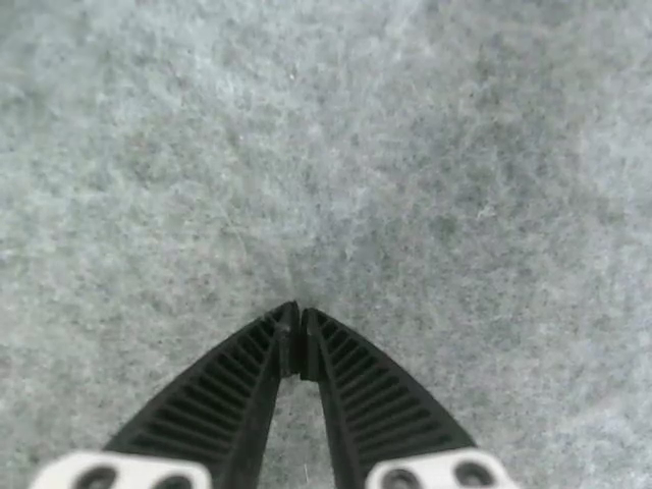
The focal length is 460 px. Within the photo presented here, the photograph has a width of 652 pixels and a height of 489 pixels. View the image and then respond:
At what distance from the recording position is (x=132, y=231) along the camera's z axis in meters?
0.114

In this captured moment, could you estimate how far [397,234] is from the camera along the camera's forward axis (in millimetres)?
122

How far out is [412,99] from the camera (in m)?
0.116

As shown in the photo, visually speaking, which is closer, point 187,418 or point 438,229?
point 187,418

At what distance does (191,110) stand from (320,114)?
0.031 metres

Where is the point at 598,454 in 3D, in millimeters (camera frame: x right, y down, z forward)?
(83, 65, 139)

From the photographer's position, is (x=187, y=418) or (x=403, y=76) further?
(x=403, y=76)

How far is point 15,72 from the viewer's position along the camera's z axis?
0.106 meters

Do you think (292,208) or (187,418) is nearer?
(187,418)

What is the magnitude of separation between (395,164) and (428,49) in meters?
0.029

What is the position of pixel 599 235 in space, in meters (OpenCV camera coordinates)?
(0.076, -0.001, 0.127)

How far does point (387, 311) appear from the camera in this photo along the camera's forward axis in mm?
126

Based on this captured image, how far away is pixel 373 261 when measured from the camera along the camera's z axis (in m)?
0.122

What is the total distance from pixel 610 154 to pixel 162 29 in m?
0.118

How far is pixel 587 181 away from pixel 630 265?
2.7 cm

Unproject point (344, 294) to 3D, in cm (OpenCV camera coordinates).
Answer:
(0.6, 1.5, 12.3)

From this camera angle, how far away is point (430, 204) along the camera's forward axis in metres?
0.121

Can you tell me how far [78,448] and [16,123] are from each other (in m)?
0.083

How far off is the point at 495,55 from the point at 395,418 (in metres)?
0.090

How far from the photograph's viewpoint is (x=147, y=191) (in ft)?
0.371

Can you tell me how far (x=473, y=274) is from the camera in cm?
12.6
